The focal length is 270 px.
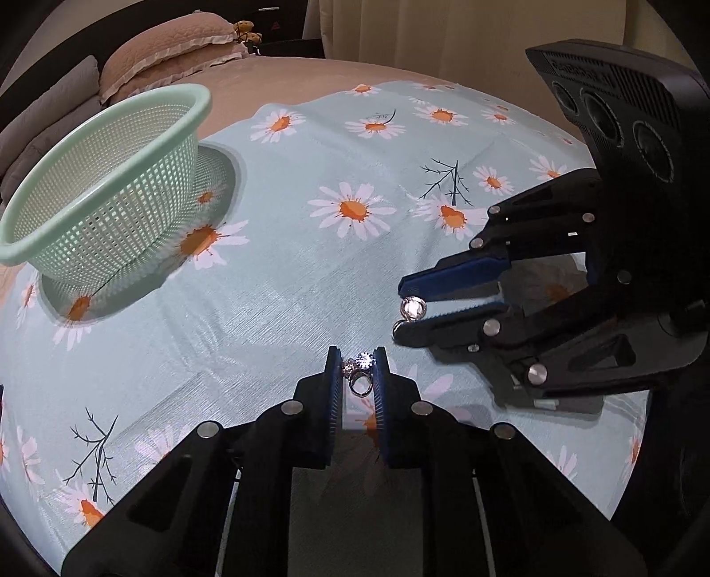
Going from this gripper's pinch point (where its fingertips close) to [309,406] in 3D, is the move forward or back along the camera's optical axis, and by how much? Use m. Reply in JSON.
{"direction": "back", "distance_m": 0.048}

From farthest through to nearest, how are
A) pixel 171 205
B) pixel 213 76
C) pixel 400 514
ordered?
pixel 213 76, pixel 171 205, pixel 400 514

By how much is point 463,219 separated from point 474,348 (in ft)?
0.36

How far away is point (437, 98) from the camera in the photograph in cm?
31.5

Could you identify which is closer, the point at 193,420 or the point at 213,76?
the point at 193,420

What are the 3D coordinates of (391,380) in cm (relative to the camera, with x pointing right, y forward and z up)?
(1.4, 9.5, -3.3)

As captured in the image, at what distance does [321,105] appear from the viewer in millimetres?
282

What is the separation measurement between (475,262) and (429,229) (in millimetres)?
55

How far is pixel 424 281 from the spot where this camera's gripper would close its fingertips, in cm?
5.3

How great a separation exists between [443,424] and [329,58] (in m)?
1.71

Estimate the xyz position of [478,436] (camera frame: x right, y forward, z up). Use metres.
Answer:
(0.037, 0.067, -0.044)

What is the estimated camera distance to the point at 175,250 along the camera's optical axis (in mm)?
146

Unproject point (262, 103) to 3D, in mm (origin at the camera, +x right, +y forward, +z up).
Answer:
(-129, 305, 262)

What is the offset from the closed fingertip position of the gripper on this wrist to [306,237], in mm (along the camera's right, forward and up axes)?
(-27, 26, 65)

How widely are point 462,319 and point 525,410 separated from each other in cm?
5.6

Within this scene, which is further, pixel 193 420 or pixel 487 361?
pixel 487 361

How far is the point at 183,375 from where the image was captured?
4.14 inches

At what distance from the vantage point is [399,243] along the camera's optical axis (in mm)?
160

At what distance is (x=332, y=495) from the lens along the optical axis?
0.08 metres

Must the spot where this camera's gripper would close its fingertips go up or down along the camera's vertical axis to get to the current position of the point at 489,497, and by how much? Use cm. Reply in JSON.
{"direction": "down", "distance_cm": 2.1}

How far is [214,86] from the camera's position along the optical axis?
1.417ft

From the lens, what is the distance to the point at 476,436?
0.07 meters

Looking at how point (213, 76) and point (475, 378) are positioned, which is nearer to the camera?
point (475, 378)

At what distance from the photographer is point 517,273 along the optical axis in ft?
0.49

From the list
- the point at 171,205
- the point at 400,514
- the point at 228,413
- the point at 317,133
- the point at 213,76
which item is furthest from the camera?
the point at 213,76
